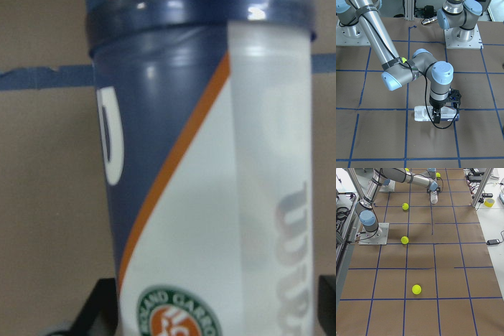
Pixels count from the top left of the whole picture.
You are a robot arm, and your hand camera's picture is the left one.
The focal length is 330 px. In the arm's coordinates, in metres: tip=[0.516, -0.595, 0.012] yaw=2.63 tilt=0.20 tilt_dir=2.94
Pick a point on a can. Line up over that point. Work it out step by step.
Can: pixel (197, 207)
Going straight down, the gripper lands at: (209, 275)
Gap right in the picture ≈ -0.021 m
Gap up in the picture ≈ 0.049 m
Picture right, in the arm's axes = (cos(yaw), sin(yaw)) = (cos(2.63), sin(2.63)) = (-0.872, 0.490)
Picture up, in the arm's axes = (-sin(yaw), cos(yaw)) = (-0.490, -0.872)
Move = gap right × picture right + gap up × picture up = -0.021 × (-0.872, 0.490) + 0.049 × (-0.490, -0.872) = (-0.006, -0.053) m
New position = tip + move = (0.516, -0.595) + (-0.006, -0.053) = (0.510, -0.648) m
Length of the move = √((-0.006)² + (-0.053)²) = 0.053 m
Lined up before the move (within 0.02 m)? 0.053 ≥ 0.02, so no
